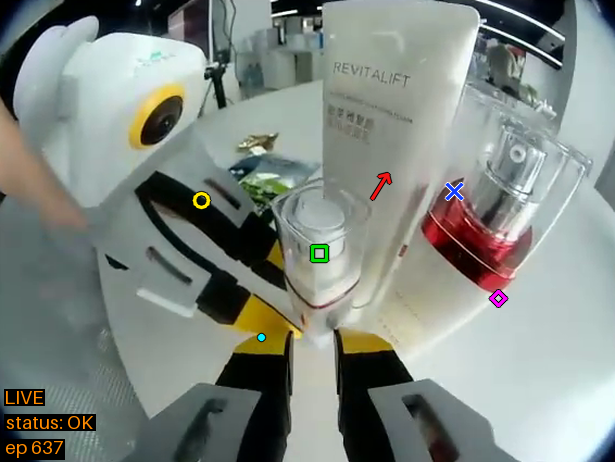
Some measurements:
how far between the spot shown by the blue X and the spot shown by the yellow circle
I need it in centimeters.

11.8

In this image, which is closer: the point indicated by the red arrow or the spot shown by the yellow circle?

point indicated by the red arrow

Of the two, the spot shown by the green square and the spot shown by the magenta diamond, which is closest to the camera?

spot shown by the green square

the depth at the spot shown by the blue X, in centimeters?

6.0

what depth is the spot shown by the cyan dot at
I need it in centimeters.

10.0

